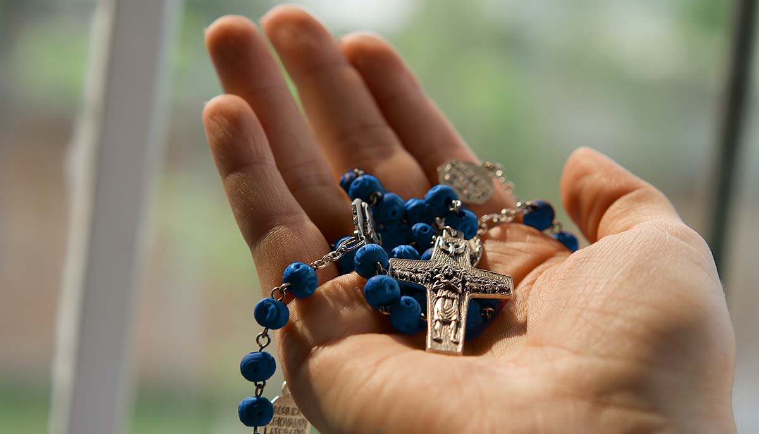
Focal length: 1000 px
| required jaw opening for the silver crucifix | 3.3 cm |
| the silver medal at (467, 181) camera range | 32.4 cm |
